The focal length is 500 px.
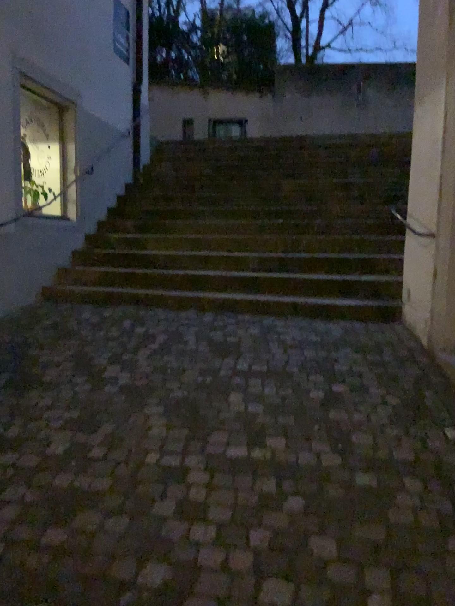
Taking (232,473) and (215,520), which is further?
(232,473)

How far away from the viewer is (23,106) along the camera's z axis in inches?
172

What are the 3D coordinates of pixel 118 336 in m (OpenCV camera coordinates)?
(-0.84, 0.31, 3.88)

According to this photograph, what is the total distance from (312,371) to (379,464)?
999 mm

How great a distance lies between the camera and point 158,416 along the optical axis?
2.60 meters

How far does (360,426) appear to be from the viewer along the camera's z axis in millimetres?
2486

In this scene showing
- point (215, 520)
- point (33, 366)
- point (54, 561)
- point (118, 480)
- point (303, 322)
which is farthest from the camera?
point (303, 322)

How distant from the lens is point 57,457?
2.25 m

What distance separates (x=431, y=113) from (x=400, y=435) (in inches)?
91.8

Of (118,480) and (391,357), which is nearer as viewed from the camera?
(118,480)

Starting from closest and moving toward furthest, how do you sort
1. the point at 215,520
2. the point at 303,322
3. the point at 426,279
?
the point at 215,520 → the point at 426,279 → the point at 303,322

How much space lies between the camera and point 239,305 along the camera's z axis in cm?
455

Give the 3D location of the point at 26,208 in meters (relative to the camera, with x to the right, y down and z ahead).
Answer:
(-1.81, -0.80, 4.51)

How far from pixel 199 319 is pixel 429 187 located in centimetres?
207

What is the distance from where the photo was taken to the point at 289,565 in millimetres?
1615

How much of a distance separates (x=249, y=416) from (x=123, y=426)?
2.10 feet

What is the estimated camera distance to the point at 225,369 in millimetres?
3201

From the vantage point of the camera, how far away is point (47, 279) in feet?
16.2

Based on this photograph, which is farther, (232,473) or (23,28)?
(23,28)

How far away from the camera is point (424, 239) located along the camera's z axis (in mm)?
3713

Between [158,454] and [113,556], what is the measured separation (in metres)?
0.61

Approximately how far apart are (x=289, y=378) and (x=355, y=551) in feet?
4.61

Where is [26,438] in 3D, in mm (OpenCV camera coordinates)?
(-964, 682, 2404)
